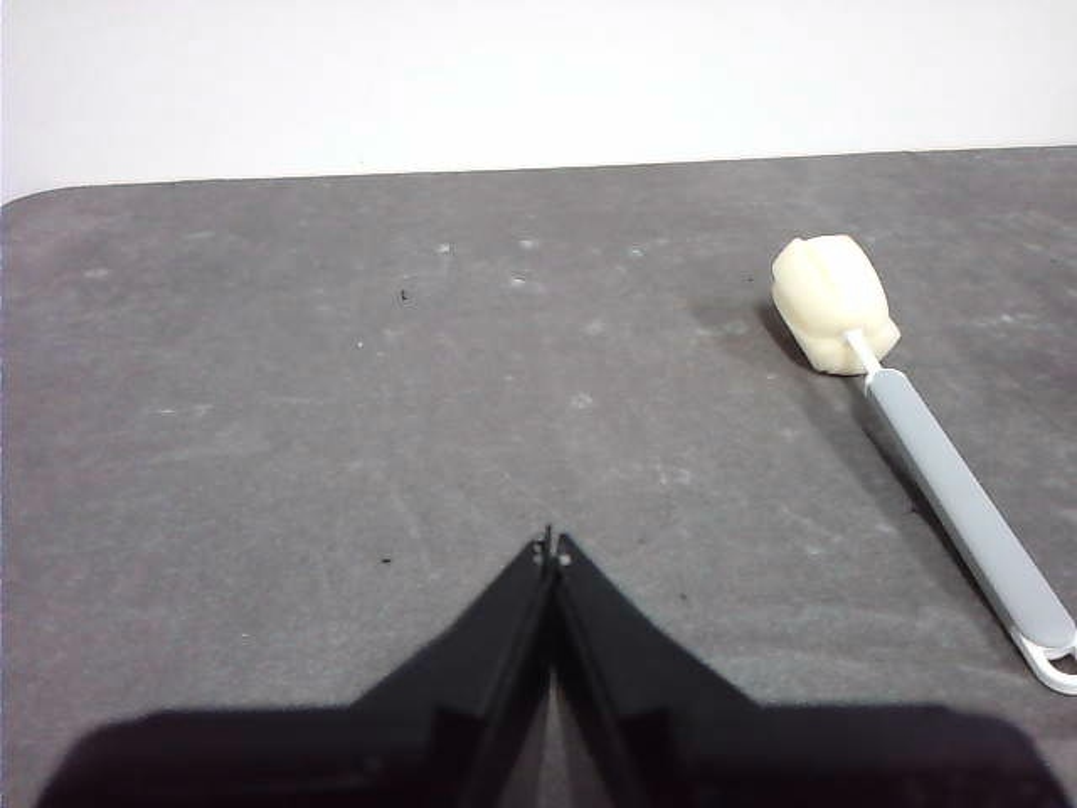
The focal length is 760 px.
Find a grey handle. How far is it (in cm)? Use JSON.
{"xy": [1007, 573], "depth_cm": 27.3}
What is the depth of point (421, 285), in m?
0.52
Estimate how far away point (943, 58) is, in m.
0.74
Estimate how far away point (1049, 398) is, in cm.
40.0
